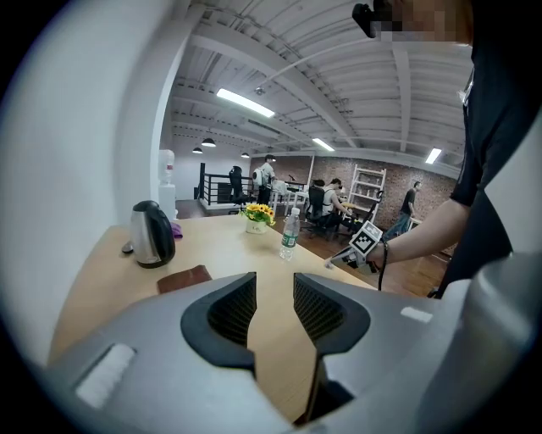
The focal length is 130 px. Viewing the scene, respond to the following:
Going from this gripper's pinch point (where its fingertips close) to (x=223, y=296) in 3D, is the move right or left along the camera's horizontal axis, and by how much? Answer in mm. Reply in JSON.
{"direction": "left", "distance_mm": 35}

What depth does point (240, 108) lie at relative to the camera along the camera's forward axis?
9.083 ft

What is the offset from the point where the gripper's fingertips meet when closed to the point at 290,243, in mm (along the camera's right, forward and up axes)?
(67, 417, -72)

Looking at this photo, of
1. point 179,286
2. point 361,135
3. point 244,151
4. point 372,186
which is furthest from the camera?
point 244,151

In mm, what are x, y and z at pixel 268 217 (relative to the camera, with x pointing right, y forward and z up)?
(-19, 727, -20)

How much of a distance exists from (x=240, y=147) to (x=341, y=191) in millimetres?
4877

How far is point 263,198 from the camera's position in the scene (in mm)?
3266

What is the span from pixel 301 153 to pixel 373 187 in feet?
10.744

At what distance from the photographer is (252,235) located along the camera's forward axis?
2.405ft

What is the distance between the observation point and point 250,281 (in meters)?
0.089

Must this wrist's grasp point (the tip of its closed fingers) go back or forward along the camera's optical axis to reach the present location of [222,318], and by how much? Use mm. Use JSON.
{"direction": "back", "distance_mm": 50}

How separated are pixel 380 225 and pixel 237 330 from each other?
5.291 metres

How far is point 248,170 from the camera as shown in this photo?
6.126m

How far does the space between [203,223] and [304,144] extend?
18.402ft

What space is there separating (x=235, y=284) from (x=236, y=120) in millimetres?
5181

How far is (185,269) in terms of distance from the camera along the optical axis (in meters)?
0.384

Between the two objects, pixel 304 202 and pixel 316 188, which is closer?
pixel 316 188

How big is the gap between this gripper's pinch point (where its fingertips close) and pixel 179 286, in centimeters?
37.3

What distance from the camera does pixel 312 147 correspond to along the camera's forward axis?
491.1 cm

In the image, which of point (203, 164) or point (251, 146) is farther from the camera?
point (251, 146)

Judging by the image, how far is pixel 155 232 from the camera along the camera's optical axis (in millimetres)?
325

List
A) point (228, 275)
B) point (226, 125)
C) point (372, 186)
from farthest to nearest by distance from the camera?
point (226, 125), point (372, 186), point (228, 275)

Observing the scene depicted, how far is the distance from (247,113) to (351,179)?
4.172 m

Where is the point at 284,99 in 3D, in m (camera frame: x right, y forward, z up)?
(0.281, 2.422, 2.709)

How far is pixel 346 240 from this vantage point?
2681 millimetres

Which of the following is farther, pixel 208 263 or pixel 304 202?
pixel 304 202

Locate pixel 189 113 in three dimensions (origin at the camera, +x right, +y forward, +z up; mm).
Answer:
(-2754, 3141, 3354)
